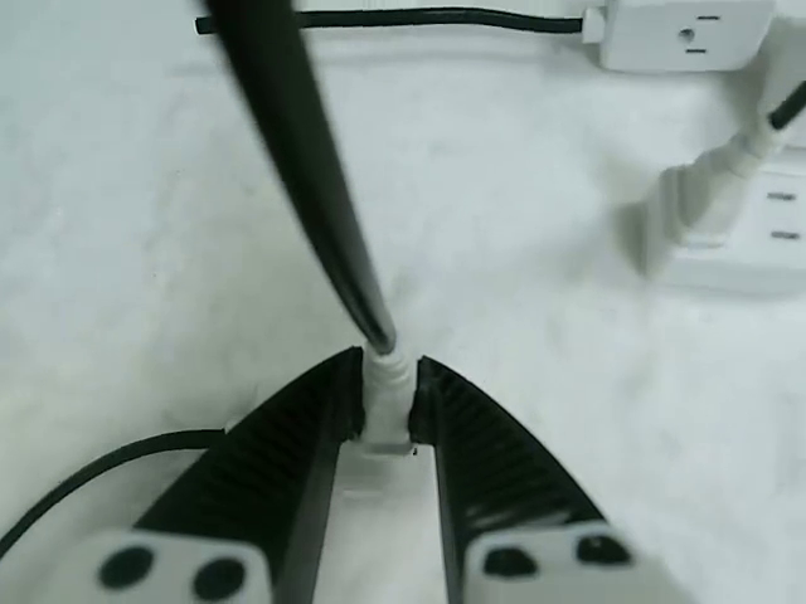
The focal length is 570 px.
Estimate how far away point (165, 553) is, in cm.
7.5
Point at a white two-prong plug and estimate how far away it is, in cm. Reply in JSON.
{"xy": [384, 409], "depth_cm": 12.4}
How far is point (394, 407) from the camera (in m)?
0.124
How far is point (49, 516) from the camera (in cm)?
15.8
